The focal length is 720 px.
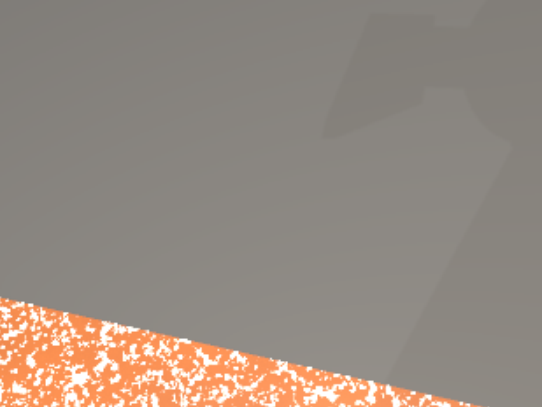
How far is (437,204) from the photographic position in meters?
0.395

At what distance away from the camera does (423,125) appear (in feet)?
1.395

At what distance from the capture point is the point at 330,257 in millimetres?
377

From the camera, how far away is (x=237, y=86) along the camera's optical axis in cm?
44.4

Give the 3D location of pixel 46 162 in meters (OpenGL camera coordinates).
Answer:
(-0.131, 0.024, -0.414)

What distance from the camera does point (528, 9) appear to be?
476 millimetres

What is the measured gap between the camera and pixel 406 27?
470 mm

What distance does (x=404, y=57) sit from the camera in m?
0.455

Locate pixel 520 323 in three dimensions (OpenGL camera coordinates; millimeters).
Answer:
(120, -59, -355)

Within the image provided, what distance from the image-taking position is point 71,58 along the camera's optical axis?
1.509 ft

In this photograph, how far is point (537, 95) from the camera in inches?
17.18
